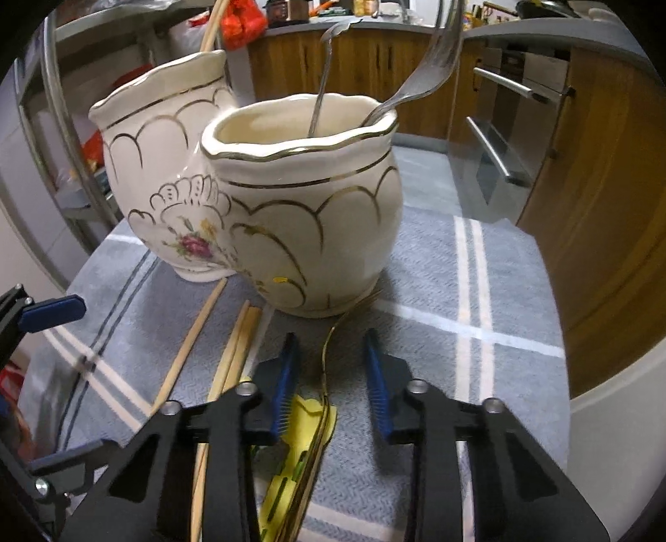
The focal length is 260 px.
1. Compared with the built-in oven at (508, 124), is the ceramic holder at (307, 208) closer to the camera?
yes
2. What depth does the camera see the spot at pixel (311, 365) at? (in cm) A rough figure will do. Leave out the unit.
12
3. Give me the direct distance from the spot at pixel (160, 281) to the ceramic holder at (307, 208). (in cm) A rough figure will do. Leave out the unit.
15
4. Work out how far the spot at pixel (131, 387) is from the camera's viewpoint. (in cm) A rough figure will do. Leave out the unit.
11
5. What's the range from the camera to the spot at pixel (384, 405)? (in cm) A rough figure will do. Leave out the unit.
7
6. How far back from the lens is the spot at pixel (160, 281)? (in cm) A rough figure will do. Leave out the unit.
16
